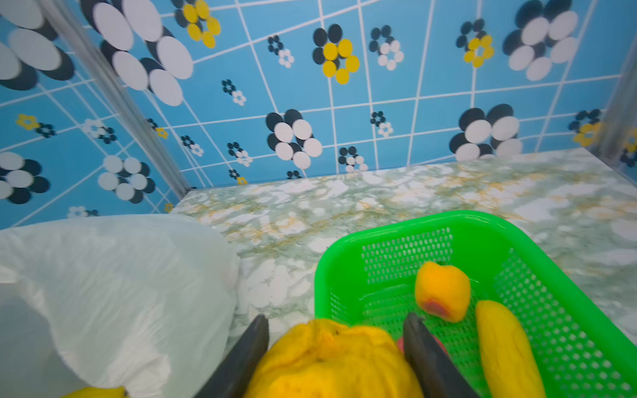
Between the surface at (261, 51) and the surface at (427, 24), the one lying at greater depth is the surface at (261, 51).
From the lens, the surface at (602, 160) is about 465 millimetres away.
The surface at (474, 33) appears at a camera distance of 433 millimetres.
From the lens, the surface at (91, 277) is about 231 millimetres away.
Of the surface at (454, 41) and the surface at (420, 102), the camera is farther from the surface at (420, 102).
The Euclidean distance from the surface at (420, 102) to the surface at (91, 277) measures 612 millimetres.
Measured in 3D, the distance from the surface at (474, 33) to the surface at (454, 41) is 36 millimetres.
